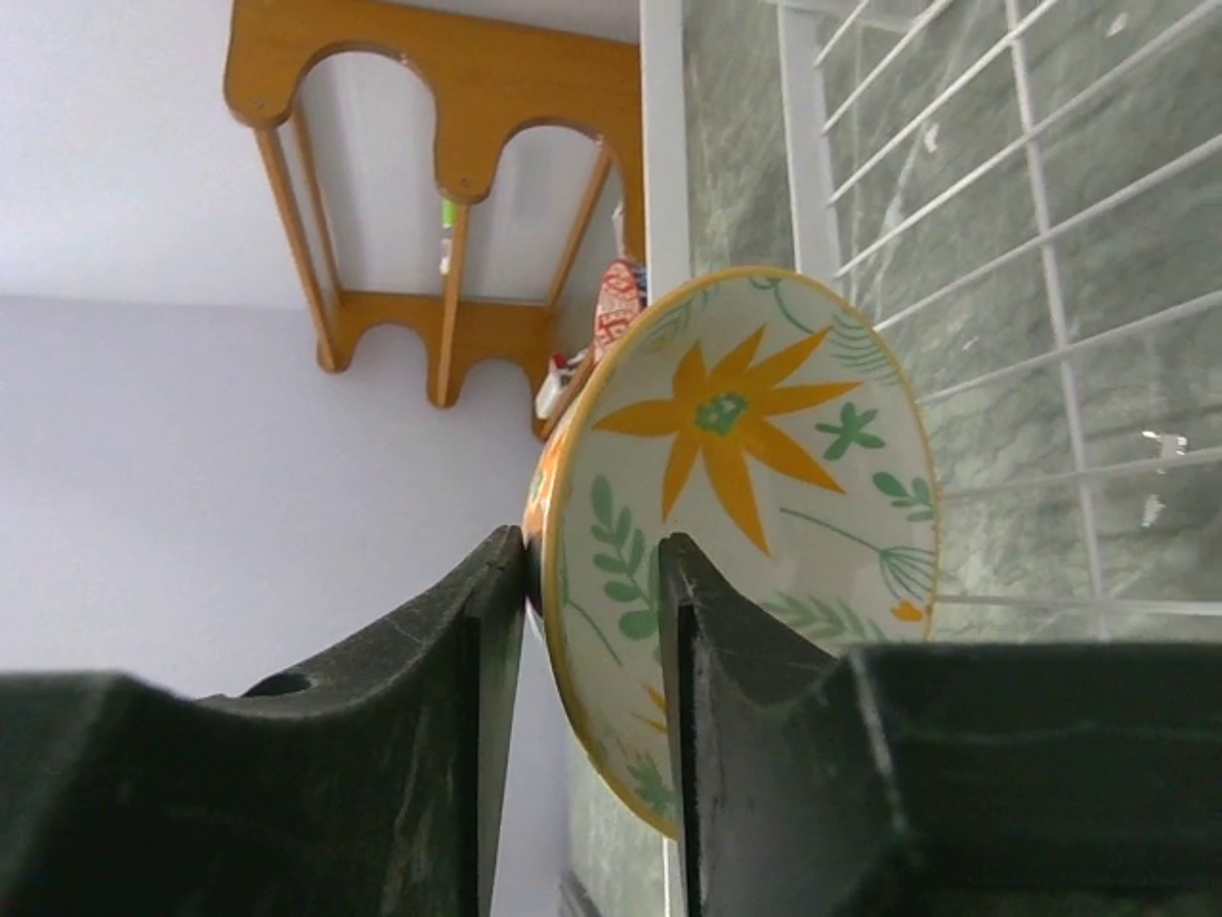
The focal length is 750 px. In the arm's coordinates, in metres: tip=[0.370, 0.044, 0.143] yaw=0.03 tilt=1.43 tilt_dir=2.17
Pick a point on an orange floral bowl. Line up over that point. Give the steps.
Orange floral bowl: pixel (749, 421)
Where the gripper would land: (1155, 539)
Gap right in the picture ≈ -0.030 m
Gap up in the picture ≈ 0.030 m
Picture right, in the arm's axes = (cos(yaw), sin(yaw)) = (cos(0.03), sin(0.03)) = (1.000, 0.030)
Picture up, in the arm's axes = (-sin(yaw), cos(yaw)) = (-0.030, 1.000)
Move = gap right × picture right + gap up × picture up = -0.030 × (1.000, 0.030) + 0.030 × (-0.030, 1.000) = (-0.031, 0.029) m
Goal = tip + move = (0.370, 0.044) + (-0.031, 0.029) = (0.339, 0.073) m
Distance to move = √((-0.031)² + 0.029²) = 0.042 m
Already lined up (within 0.02 m)? 0.042 ≥ 0.02, so no
